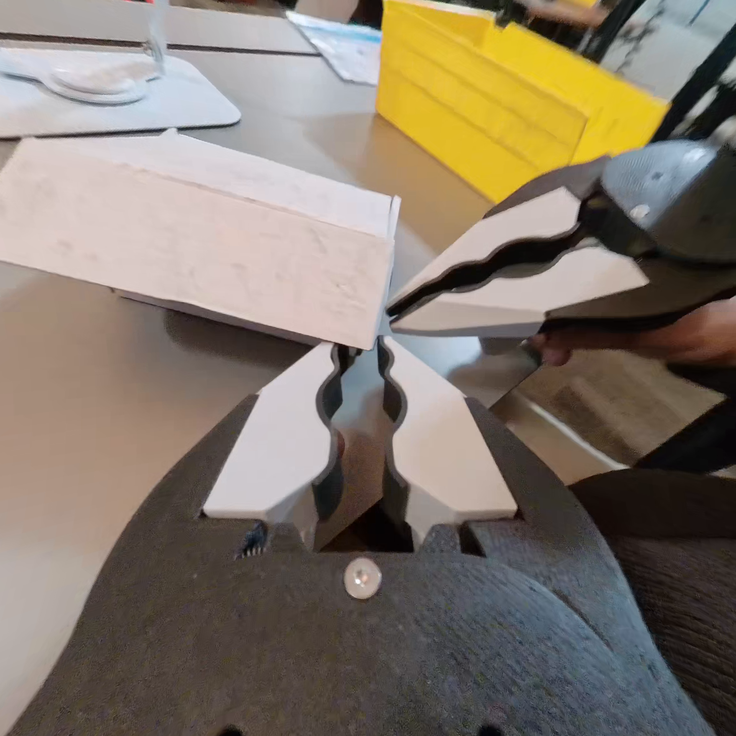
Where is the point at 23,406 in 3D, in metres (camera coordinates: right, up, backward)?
(-0.161, -0.018, -0.145)

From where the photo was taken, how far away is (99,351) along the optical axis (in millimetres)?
167

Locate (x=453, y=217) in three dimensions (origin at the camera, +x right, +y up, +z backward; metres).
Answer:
(0.090, 0.157, -0.324)

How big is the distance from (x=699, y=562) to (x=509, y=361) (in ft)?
0.461

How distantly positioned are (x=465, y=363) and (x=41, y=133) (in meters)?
0.379

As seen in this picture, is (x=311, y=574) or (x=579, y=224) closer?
(x=311, y=574)

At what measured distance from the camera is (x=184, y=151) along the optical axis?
169 millimetres

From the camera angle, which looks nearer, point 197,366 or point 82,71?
point 197,366

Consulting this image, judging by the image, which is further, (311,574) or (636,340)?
(636,340)

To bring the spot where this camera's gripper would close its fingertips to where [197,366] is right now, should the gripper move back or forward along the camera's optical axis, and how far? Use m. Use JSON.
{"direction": "forward", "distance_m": 0.022}

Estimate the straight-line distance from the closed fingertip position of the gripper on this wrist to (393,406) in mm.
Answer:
55

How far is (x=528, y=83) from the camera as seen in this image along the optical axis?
27.6 centimetres

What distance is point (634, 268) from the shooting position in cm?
12.5

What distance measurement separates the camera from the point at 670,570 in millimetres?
153

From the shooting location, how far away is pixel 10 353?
15.6cm

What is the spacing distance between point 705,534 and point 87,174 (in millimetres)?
339

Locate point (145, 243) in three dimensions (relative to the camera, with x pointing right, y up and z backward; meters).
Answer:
(-0.083, 0.046, -0.115)

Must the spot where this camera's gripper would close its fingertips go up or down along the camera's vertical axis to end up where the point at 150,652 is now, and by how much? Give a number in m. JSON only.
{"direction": "down", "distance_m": 0.054}

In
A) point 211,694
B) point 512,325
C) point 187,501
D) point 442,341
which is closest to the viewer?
point 211,694

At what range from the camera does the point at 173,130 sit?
18.8 cm

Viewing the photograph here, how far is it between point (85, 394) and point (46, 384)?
1.8 centimetres

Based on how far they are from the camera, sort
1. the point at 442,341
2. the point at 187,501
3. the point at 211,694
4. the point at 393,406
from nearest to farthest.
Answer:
the point at 211,694, the point at 187,501, the point at 393,406, the point at 442,341

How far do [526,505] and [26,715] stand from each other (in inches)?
3.30

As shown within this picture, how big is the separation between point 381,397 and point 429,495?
0.124m

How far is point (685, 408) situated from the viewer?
1.321 m

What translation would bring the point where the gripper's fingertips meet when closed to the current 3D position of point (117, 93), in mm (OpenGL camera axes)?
(-238, 246, -141)

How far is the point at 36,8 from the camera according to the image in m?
0.373
